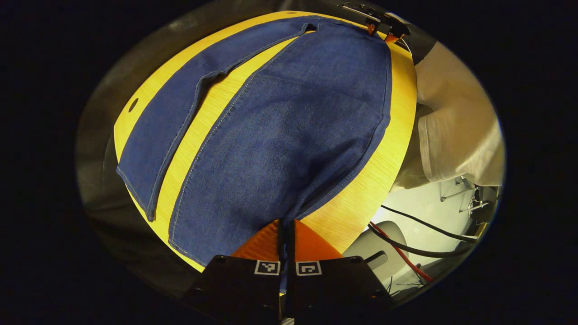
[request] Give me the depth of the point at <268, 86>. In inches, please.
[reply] About 6.4in from the camera.
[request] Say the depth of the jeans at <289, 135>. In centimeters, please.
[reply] Looks like 14.6cm.
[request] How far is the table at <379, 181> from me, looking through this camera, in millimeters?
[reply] Close to 140mm.
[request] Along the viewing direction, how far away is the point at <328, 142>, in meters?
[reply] Around 0.142m.
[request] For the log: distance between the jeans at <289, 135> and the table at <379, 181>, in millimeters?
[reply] Best guess: 116mm.
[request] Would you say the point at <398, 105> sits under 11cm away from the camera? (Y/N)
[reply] N
